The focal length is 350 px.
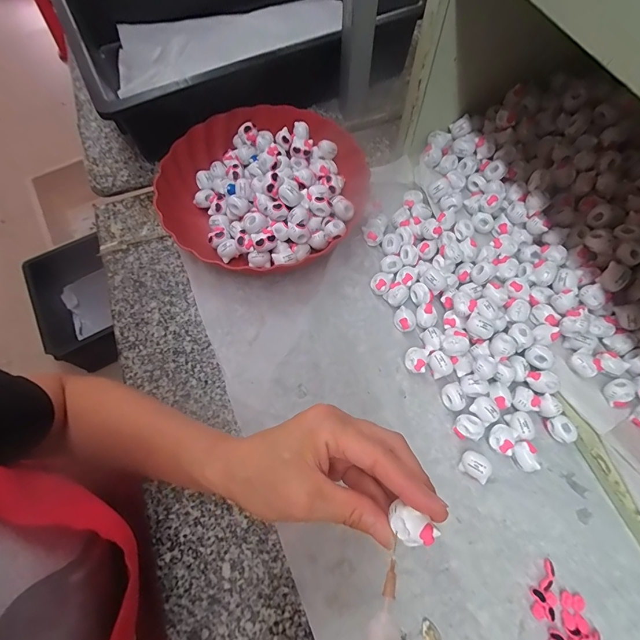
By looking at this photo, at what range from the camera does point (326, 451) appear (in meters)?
0.205

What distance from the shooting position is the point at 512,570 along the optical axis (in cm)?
29.9

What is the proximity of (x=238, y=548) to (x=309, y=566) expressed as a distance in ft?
0.208

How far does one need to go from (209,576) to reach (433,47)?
533 mm

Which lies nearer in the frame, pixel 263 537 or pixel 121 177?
pixel 263 537

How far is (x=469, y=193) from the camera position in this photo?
43.9cm

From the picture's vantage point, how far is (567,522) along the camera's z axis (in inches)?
12.28

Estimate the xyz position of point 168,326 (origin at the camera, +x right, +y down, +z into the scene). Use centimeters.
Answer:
(-16.9, 0.7, 39.5)

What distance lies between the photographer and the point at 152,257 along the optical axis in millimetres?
435

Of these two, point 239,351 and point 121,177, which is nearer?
point 239,351

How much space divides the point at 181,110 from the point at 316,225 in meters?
0.229

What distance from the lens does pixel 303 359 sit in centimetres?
37.1

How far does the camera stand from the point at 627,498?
0.308m

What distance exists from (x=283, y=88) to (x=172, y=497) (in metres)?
0.570

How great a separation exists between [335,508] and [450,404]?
0.617 ft

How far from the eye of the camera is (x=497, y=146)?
16.50 inches

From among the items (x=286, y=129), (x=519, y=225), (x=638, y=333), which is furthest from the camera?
(x=286, y=129)

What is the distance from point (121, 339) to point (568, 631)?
1.586 feet

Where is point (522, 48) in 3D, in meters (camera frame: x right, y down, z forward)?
(0.222, -0.297, 0.388)

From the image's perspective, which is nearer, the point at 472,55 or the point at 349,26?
the point at 472,55

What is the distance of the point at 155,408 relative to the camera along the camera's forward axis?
11.09 inches

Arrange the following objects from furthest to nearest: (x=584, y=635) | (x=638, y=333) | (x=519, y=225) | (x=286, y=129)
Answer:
(x=286, y=129) → (x=519, y=225) → (x=638, y=333) → (x=584, y=635)

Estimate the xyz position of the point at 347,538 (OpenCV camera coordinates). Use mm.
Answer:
(24, 193, 313)
